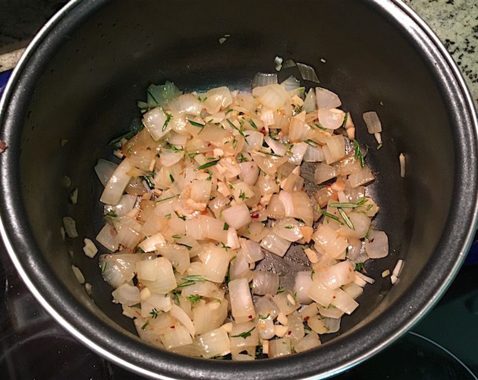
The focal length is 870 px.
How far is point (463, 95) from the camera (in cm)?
38.4
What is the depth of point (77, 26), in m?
0.401
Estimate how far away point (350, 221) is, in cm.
45.2
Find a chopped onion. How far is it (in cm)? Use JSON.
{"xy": [377, 245], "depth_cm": 45.1}
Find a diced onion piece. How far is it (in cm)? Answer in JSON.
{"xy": [116, 183], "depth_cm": 45.9}
